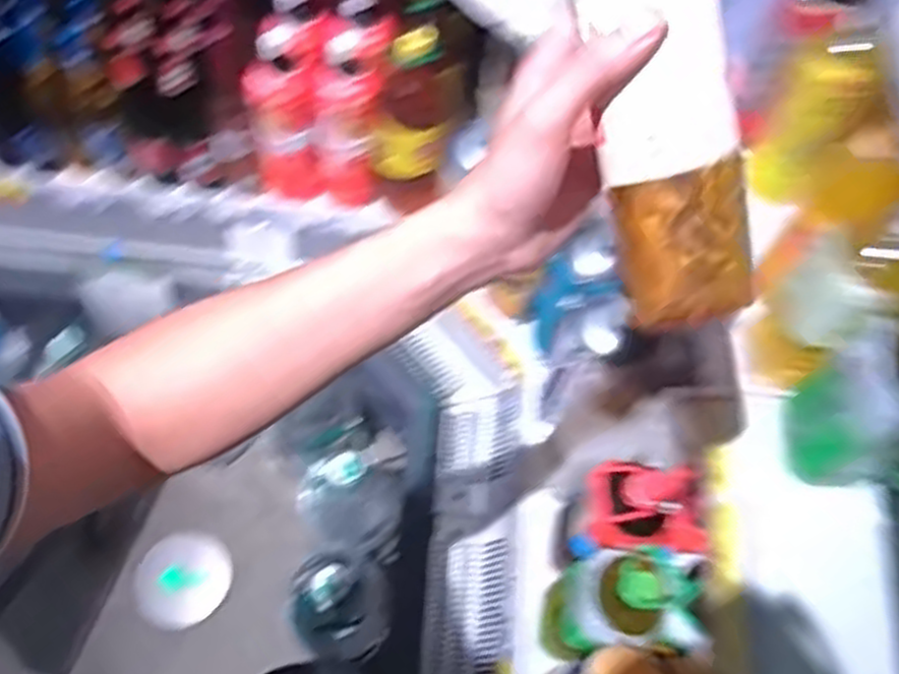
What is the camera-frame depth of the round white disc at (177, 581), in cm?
159.5
